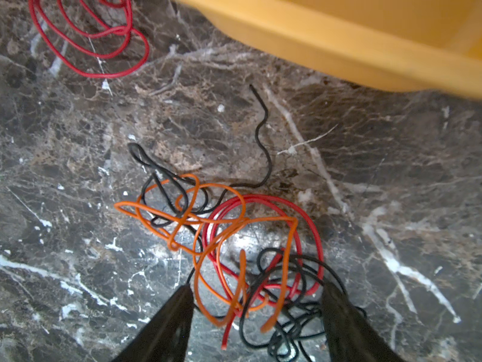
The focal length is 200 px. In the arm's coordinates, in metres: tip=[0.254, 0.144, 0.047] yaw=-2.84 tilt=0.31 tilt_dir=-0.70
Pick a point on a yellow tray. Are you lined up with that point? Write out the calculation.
Yellow tray: at (469, 48)
Going straight down, the gripper lands at: (265, 250)
Error right in the image ≈ 0.089 m
Error up in the image ≈ 0.103 m
Image right, in the arm's axes = (cos(yaw), sin(yaw)) = (cos(-2.84), sin(-2.84)) = (-0.955, -0.297)
Image up, in the arm's axes = (-sin(yaw), cos(yaw)) = (0.297, -0.955)
Move = error right · image right + error up · image up = 0.089 · (-0.955, -0.297) + 0.103 · (0.297, -0.955) = (-0.054, -0.125) m
Target = tip + move = (0.254, 0.144) + (-0.054, -0.125) = (0.200, 0.019) m
Distance to move = √((-0.054)² + (-0.125)²) = 0.136 m
Lined up (within 0.02 m)? 0.136 ≥ 0.02, so no
